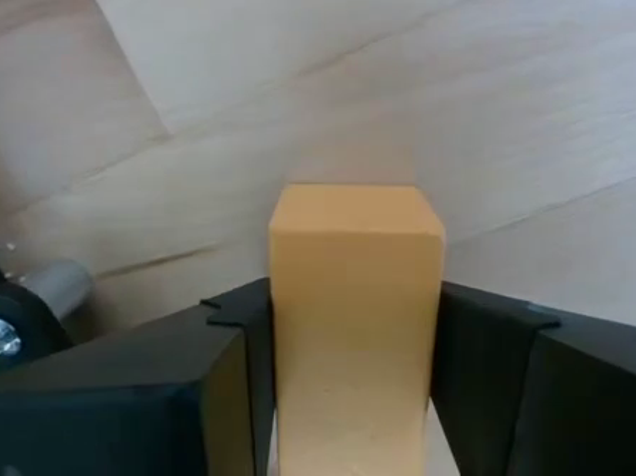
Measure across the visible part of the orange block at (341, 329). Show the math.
True size ≈ 2.9 cm
Opposite edges: (274, 329), (435, 329)
Apparent size = 435 − 274 = 161 px
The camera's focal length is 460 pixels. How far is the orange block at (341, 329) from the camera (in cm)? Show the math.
Depth = focal length × true size / apparent size = 460 × 2.9 / 161 = 8.3 cm
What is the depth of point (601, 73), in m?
0.09
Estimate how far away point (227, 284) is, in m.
0.11
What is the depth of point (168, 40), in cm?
9.3
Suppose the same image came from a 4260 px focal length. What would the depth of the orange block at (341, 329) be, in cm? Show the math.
Depth = focal length × true size / apparent size = 4260 × 2.9 / 161 = 76.7 cm
